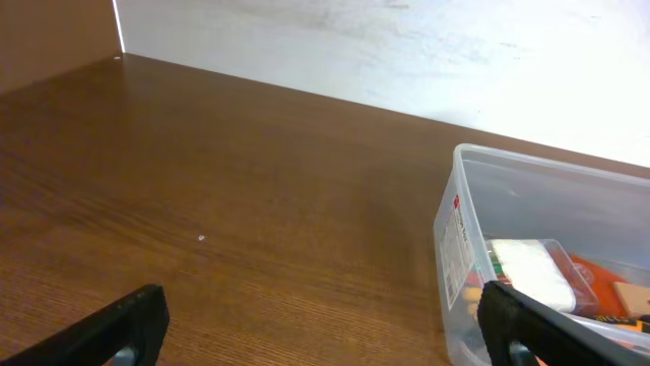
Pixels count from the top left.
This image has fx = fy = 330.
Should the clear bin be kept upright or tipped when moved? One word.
Upright
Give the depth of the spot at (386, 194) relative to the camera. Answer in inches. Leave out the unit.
16.1
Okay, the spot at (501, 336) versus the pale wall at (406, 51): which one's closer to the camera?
spot at (501, 336)
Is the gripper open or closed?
The gripper is open.
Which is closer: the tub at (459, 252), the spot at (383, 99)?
tub at (459, 252)
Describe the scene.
A brown, wood-look surface stretches back to a pale, shiny wall, with a brown upright panel at the far left. On the right is a clear plastic bin holding a white item and some orange and tan ones. Two dark gripper fingers reach in from the bottom of the view.
